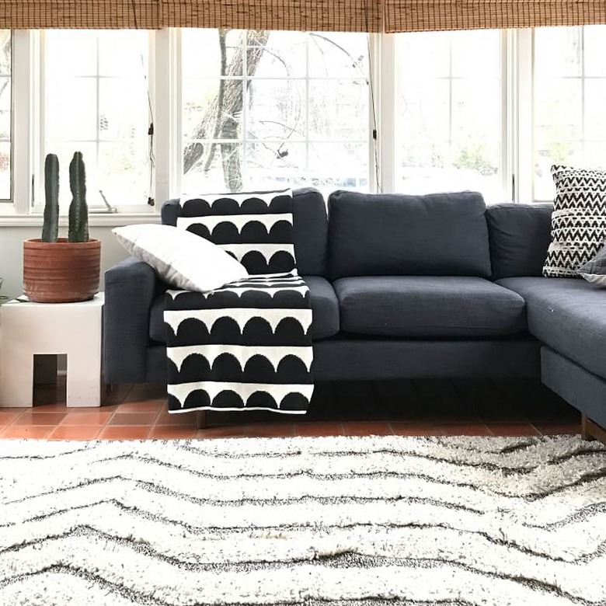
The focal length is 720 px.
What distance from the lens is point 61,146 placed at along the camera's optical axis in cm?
386

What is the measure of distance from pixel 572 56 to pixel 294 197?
179 centimetres

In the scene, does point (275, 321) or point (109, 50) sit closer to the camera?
point (275, 321)

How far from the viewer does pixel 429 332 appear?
2.85m

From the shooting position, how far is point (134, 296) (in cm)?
280

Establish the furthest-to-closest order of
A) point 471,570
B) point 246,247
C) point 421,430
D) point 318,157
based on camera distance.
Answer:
point 318,157 > point 246,247 > point 421,430 > point 471,570

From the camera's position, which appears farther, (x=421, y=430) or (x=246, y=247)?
(x=246, y=247)

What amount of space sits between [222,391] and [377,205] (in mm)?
1286

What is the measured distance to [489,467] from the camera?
7.61ft

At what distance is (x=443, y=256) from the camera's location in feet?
11.2

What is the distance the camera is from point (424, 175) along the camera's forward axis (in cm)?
399

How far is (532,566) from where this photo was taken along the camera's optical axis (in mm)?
1642

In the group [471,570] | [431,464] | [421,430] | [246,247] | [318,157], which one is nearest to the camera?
[471,570]

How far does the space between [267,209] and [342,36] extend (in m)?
1.19

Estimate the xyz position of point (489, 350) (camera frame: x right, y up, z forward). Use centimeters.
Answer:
(74, -19, 287)

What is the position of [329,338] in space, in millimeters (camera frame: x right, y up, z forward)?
(103, -140, 2857)

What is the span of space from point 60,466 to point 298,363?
93 cm

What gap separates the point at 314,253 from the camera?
349cm

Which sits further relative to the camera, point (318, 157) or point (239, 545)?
point (318, 157)

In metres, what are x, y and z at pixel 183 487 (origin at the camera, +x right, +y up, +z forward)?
(-0.35, -0.55, 2.14)

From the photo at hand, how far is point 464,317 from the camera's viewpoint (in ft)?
9.29

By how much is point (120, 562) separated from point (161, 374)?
47.6 inches

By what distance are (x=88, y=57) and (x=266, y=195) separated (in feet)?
4.32
